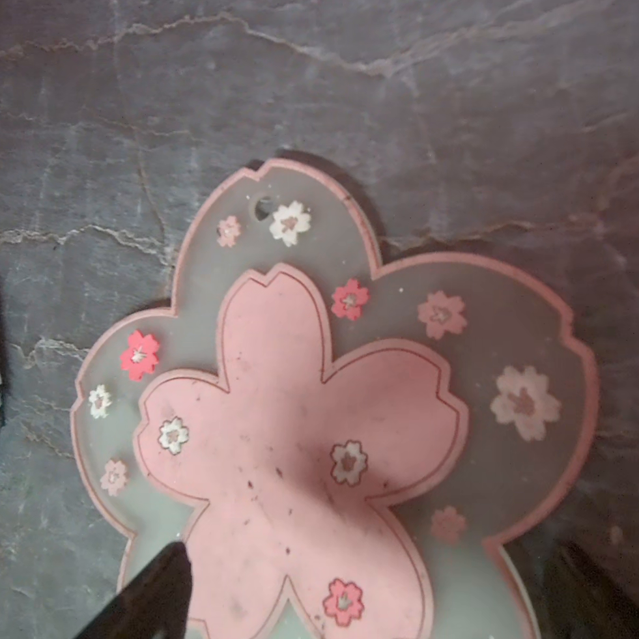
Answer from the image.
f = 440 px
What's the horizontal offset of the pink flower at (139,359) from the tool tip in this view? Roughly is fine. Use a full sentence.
The horizontal offset in the image from the tool tip to the pink flower at (139,359) is 7 centimetres left.
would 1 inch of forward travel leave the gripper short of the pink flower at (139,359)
Yes.
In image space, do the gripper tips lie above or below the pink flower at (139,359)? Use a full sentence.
In the image, the gripper tips are below the pink flower at (139,359).
